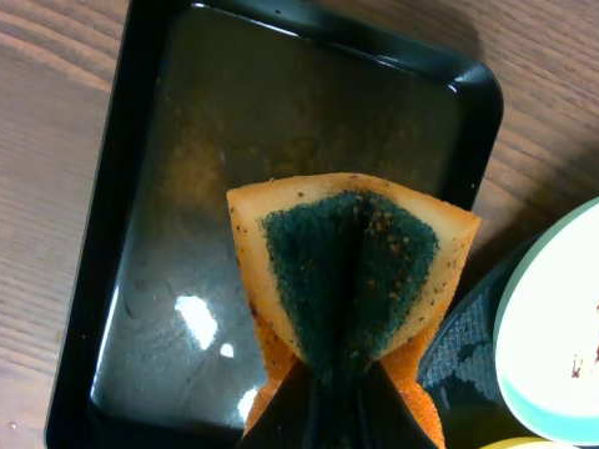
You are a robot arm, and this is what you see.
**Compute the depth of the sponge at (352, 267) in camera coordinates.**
81 millimeters

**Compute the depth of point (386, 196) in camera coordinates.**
84 millimeters

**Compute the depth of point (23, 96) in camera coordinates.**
235 millimeters

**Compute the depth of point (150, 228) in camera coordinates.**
244 millimeters

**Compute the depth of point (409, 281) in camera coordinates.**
80 millimeters

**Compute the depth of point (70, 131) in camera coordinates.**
238 millimeters

